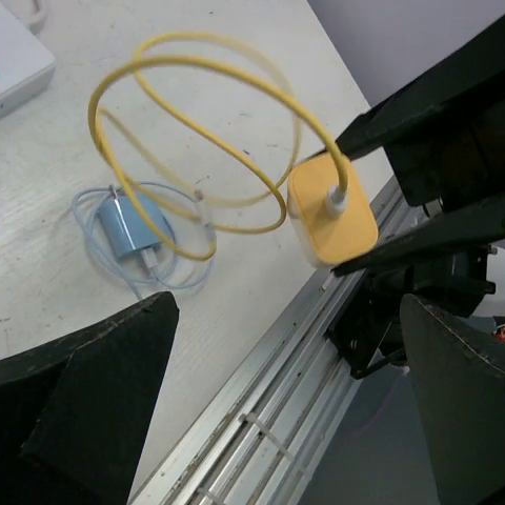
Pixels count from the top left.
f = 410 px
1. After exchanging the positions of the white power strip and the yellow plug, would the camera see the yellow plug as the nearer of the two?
No.
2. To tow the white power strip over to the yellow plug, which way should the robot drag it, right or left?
Right.
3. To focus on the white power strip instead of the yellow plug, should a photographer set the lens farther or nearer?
Farther.
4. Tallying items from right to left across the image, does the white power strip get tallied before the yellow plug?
No.
